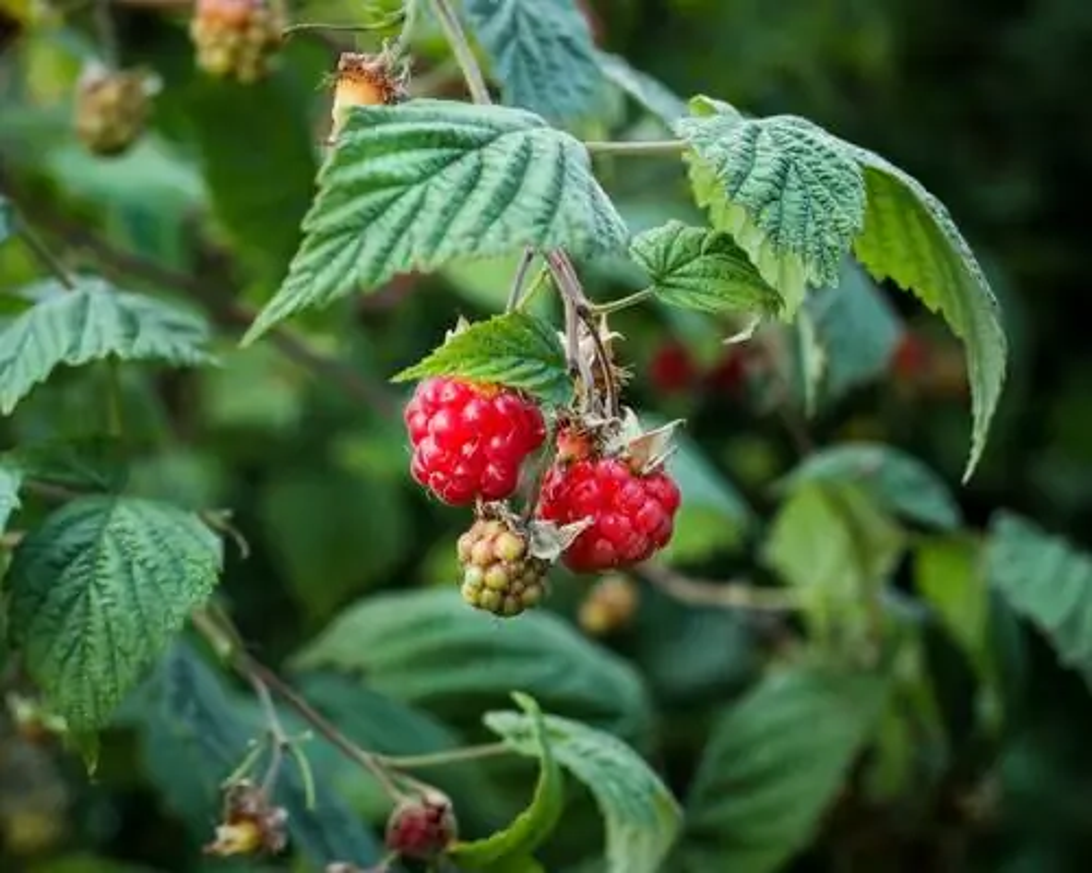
From the green raspberry leaf at <440, 201>, how far is the raspberry at <610, 511>? roughly 45 millimeters
From the plant stem at <446, 756>, how far is the point at <588, 391>? roughly 96 millimeters
From the point at <505, 378>, how far is the point at <95, 335>? roughly 99 millimeters
Is the point at <95, 335> more distant from the camera than 200 millimeters? yes
which is deeper the green raspberry leaf at <440, 201> or the plant stem at <446, 756> the plant stem
Compute the depth of the raspberry at <610, 511> in camera coordinates. roughly 421 millimeters
Which of the point at <588, 391> and the point at <86, 407> is the camera farther from? the point at <86, 407>
